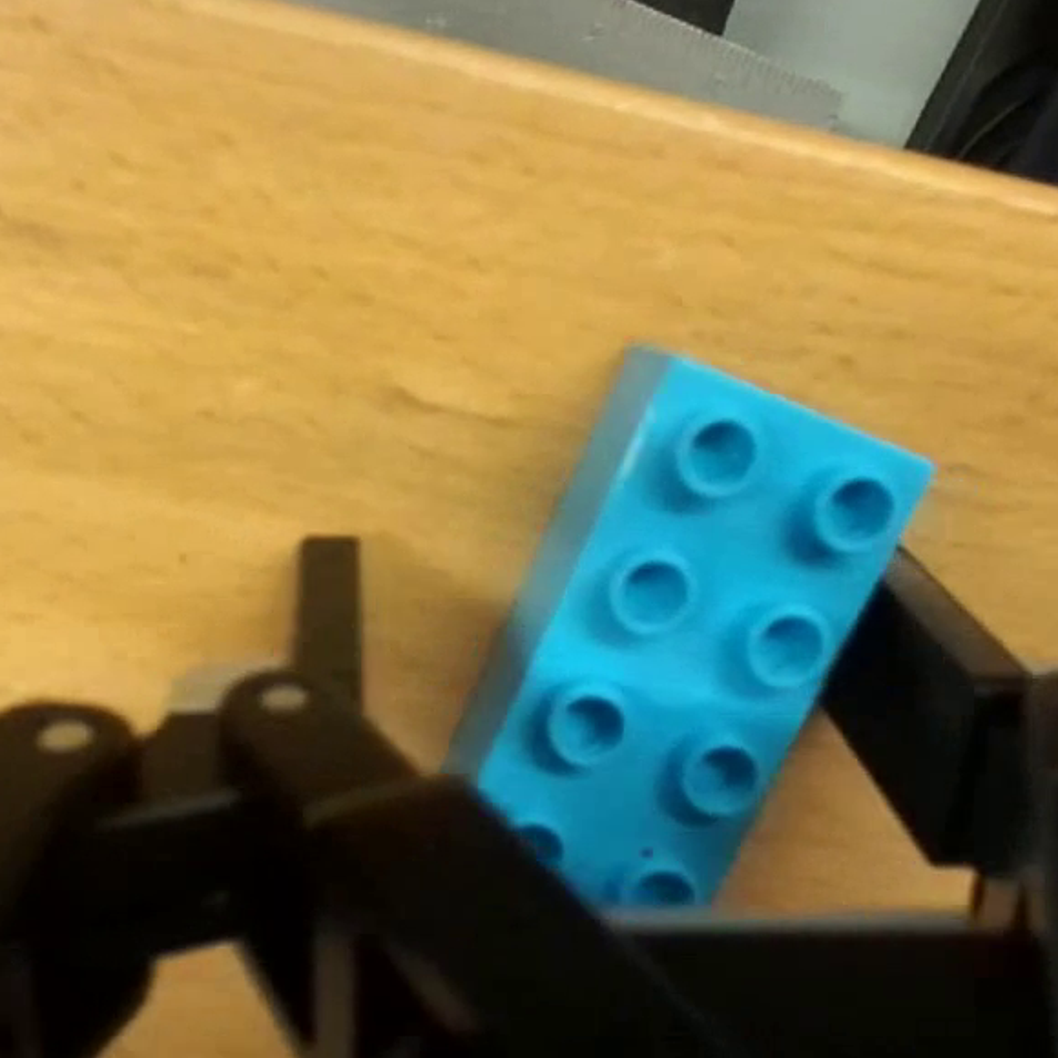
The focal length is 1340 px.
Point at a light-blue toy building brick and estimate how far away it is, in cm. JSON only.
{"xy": [690, 628], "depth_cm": 15.0}
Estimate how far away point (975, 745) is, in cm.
13.2
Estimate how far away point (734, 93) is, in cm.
28.8
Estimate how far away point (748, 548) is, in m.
0.149
